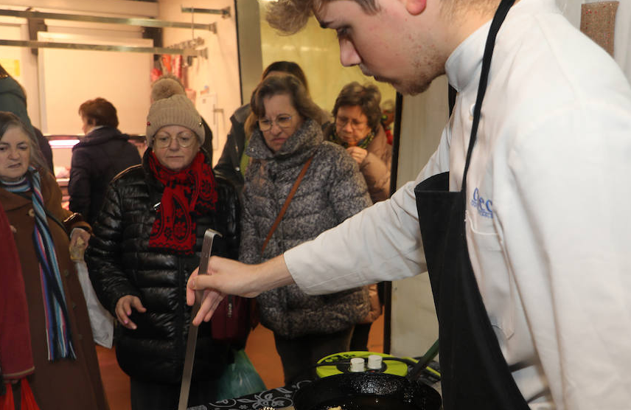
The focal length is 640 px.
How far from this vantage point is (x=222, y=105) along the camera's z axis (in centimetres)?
453

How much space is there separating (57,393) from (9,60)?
63.6 inches

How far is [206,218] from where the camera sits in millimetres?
2551

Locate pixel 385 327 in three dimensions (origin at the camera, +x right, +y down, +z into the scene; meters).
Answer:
(0.27, 0.46, 2.42)

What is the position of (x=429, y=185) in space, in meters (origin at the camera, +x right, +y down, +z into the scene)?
(0.19, -0.03, 1.08)

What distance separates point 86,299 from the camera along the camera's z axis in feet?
8.93

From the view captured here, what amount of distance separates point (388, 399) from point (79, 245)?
69.2 inches

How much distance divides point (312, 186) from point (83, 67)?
1741mm

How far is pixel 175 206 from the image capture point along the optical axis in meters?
2.48

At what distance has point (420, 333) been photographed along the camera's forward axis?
2234 mm

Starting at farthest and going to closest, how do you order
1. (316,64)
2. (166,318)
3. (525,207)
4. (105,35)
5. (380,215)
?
(316,64)
(105,35)
(166,318)
(380,215)
(525,207)

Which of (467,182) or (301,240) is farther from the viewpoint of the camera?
(301,240)

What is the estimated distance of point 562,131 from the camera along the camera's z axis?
677 millimetres

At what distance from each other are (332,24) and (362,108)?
2.94 m

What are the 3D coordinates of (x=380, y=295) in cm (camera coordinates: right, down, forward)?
(41, 57, 401)

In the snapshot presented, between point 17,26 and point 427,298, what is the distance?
8.21 feet

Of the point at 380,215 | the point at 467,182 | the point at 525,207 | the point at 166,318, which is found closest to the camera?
the point at 525,207

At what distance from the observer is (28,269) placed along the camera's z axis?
2.46 meters

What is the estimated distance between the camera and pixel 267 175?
2.71 meters

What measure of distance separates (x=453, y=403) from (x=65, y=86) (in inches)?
127

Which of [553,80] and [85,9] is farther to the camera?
[85,9]

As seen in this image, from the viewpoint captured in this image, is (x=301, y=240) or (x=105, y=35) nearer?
(x=301, y=240)

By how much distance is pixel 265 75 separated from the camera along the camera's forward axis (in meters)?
2.96
